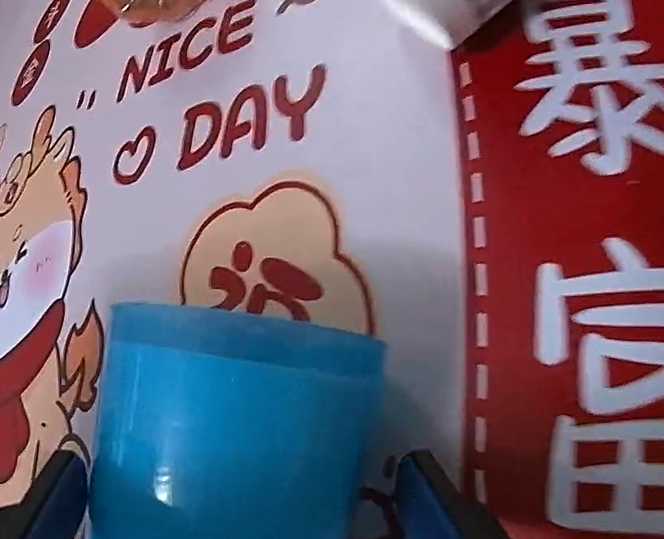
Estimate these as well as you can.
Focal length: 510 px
is the spot at pixel x=125, y=196 nearer to camera compared to the cup at x=224, y=487
Answer yes or no.
no
Length of the straight line joining the cup at x=224, y=487 and the spot at pixel x=238, y=463, in meters?
0.006
So how much further back is the spot at pixel x=2, y=121 than the spot at pixel x=525, y=480, then, in meters?
0.227
